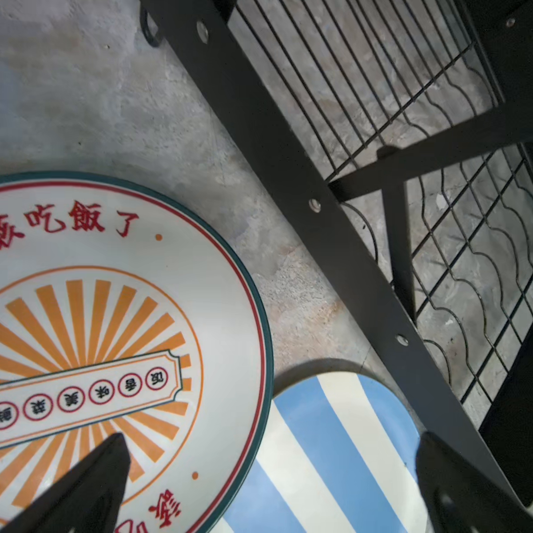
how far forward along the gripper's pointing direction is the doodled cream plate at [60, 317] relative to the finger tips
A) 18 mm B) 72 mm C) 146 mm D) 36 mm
B
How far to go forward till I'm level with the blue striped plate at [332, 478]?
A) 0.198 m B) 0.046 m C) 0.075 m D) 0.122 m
C
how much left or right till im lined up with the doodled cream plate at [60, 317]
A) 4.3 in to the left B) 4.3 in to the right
A
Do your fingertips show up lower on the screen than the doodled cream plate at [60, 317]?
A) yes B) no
A
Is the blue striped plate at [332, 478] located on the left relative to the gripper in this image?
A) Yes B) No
B
